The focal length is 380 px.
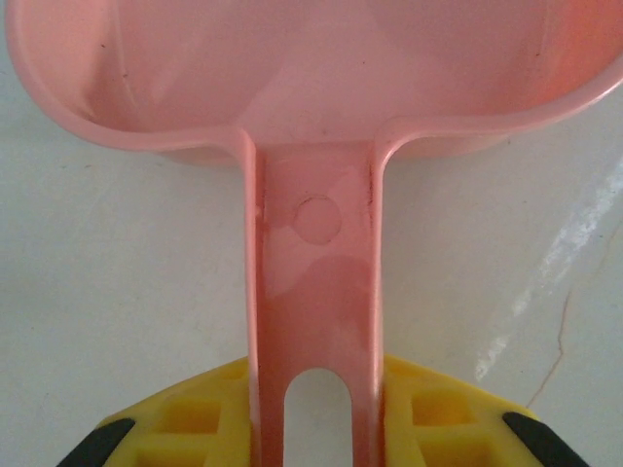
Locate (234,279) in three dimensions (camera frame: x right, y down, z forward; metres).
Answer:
(-0.024, 0.015, 0.119)

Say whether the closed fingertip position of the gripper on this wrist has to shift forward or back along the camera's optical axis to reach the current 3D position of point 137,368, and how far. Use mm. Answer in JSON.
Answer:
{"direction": "forward", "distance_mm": 33}

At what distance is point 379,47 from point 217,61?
48mm

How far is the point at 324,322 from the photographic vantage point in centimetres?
7.6

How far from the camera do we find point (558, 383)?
0.340 ft

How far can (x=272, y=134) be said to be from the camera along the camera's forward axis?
0.110 m

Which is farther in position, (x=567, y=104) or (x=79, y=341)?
(x=79, y=341)

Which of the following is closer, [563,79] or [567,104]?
[567,104]

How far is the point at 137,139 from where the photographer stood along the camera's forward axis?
7.2 cm

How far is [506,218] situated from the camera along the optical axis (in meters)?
0.104

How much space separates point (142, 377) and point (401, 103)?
119 mm

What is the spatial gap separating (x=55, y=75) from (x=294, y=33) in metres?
0.063

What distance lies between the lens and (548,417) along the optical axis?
0.343 feet

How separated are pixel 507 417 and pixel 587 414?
56 mm

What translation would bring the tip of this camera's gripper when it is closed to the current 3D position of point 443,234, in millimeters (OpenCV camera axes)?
(35, -34, 14)

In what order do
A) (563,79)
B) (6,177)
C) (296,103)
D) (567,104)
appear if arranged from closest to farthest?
(567,104), (563,79), (296,103), (6,177)

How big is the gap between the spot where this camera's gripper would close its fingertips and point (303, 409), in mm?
30

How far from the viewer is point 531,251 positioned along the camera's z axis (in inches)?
4.07

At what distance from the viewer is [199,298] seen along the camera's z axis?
0.121 metres

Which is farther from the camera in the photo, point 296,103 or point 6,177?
point 6,177

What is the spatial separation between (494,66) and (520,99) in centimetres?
1.2

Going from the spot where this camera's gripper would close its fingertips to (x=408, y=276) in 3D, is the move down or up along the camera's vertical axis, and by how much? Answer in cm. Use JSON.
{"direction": "up", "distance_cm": 2.2}

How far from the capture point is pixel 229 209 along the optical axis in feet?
0.388

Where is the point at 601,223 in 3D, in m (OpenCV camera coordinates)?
(0.076, -0.003, 0.100)

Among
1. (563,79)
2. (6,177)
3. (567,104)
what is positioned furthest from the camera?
(6,177)

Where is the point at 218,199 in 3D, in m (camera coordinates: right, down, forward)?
(-0.029, -0.010, 0.119)
